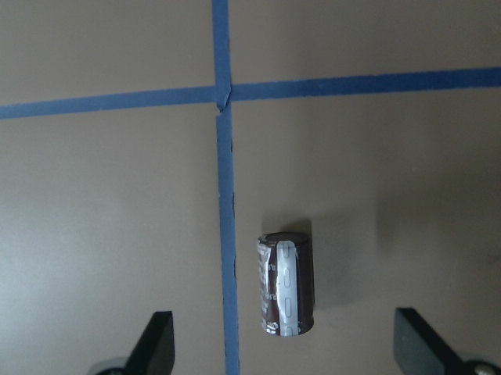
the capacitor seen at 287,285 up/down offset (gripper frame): Up: 0.3 cm.
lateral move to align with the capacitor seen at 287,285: Right: 0.6 cm.
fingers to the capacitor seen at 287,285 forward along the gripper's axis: 3.2 cm.
